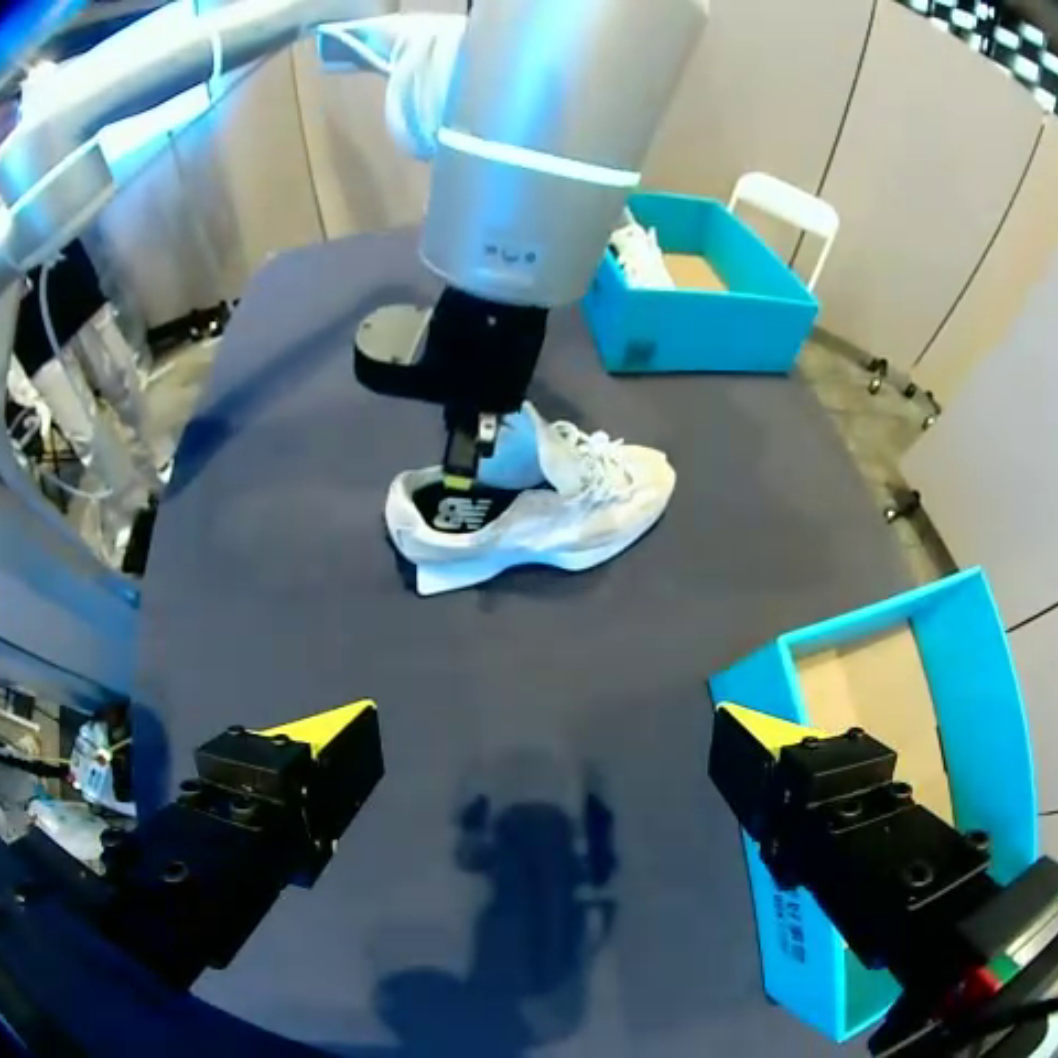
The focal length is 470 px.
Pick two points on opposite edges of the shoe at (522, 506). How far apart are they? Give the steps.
Actual size ≈ 23.9 cm
Edges: (417, 566), (632, 445)
Size in pixels = √((632 - 417)² + (566 - 445)²) = 247 px
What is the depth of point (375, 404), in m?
0.556
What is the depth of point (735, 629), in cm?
44.0
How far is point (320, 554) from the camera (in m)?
0.457
